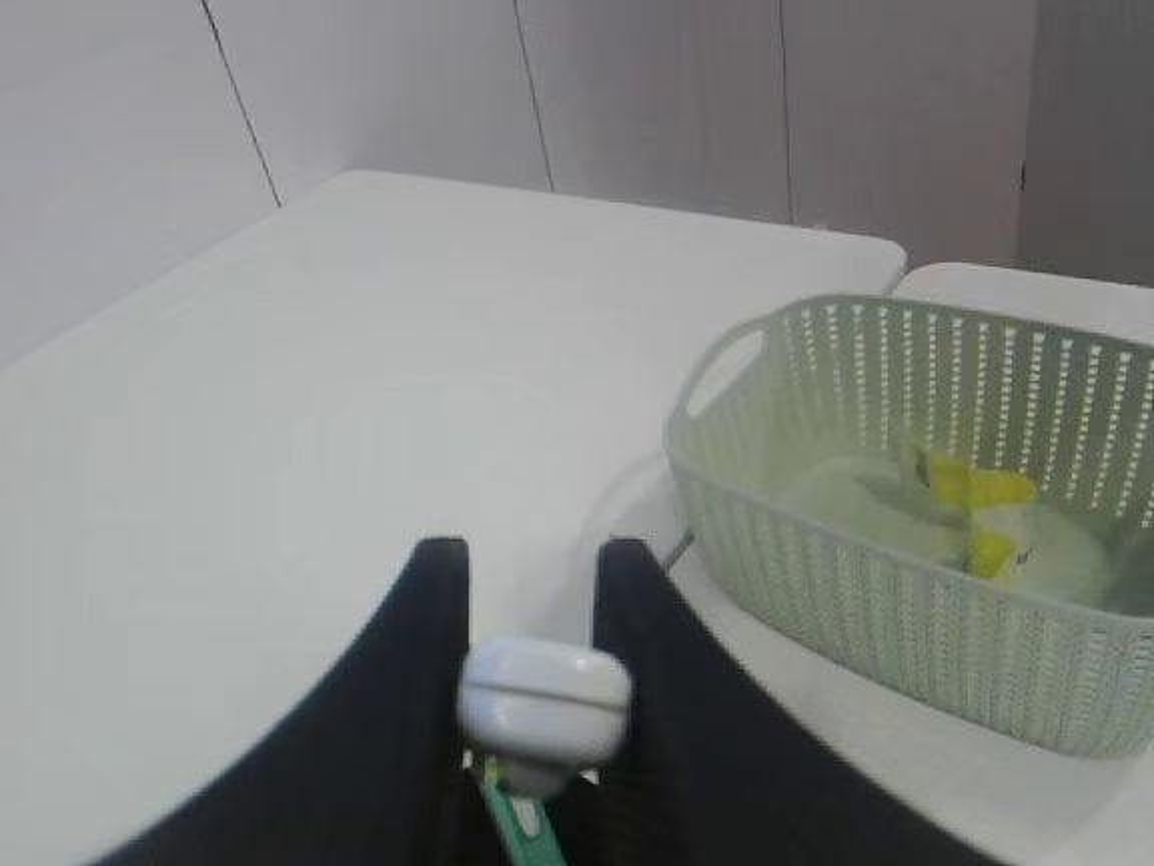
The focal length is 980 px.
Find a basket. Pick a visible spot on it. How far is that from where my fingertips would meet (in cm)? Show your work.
Where the fingertips would meet: at (533, 611), depth ≈ 12.0 cm
Basket: at (826, 379), depth ≈ 49.5 cm
Forward = object depth − fingertip depth = 49.5 − 12.0 = 37.5 cm
Right of the fingertips ≈ 15.4 cm
Down from the fingertips ≈ -1.8 cm
Straight-line distance = √(forward² + right² + down²) = √(37.5² + 15.4² + (-1.8)²) = 40.6 cm
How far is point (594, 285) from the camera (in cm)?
71.5
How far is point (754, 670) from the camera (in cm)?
42.0
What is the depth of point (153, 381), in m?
0.727
